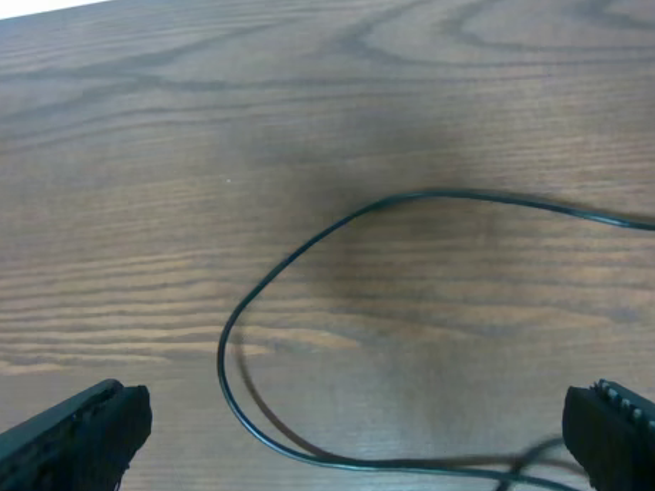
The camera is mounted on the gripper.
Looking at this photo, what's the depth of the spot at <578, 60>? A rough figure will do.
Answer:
approximately 0.34 metres
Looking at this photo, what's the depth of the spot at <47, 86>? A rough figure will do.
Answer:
approximately 0.44 metres
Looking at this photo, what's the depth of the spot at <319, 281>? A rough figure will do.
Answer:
approximately 0.33 metres
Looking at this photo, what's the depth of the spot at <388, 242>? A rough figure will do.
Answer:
approximately 0.32 metres
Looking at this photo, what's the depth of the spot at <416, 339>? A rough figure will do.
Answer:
approximately 0.30 metres
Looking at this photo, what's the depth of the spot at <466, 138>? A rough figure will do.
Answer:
approximately 0.34 metres
